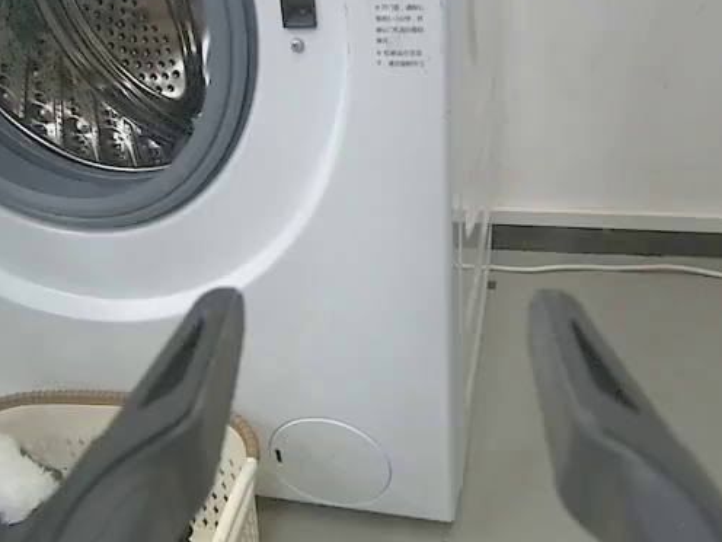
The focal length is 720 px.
Query: 60 inches: is the spot at pixel x=48, y=209 farther than that from the camera?
Result: No
Query: Estimate the camera's range to the spot at pixel x=352, y=63. Measure in inches. A rough figure will do.
Result: Approximately 17 inches
Query: Camera-to-spot at pixel x=504, y=430 range (inches)? A rough figure will do.
Result: Approximately 31 inches
Query: If I drew a straight line from the spot at pixel x=352, y=63 to the spot at pixel x=504, y=430, how long would it be (inches)? A rough figure will do.
Result: Approximately 19 inches
Query: Which has the larger distance to the camera, the spot at pixel x=414, y=280 or the spot at pixel x=98, y=503?
Result: The spot at pixel x=414, y=280
Query: Please tell me the depth of the spot at pixel x=8, y=229 as seen from the camera. Measure in inches. A rough figure will do.
Result: Approximately 24 inches
Query: Based on this photo, what's the distance between the spot at pixel x=414, y=280 and the spot at pixel x=48, y=209 (inches)? A rough figure will do.
Result: Approximately 12 inches
Query: Is the camera more than 20 inches away from the spot at pixel x=534, y=163?
Result: Yes
